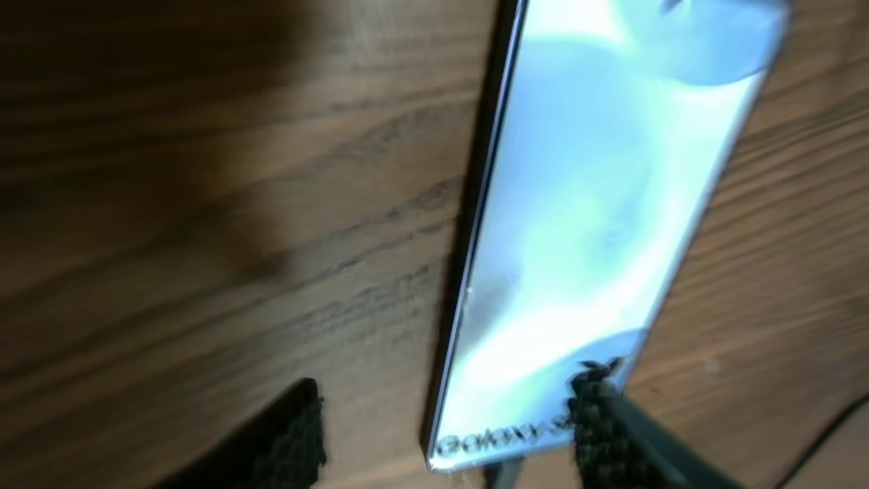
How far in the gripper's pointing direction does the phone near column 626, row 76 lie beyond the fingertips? 4.0 centimetres or so.
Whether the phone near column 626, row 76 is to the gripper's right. yes
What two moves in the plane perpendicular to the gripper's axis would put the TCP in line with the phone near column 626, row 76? Go 4.6 centimetres to the right and 6.2 centimetres up.
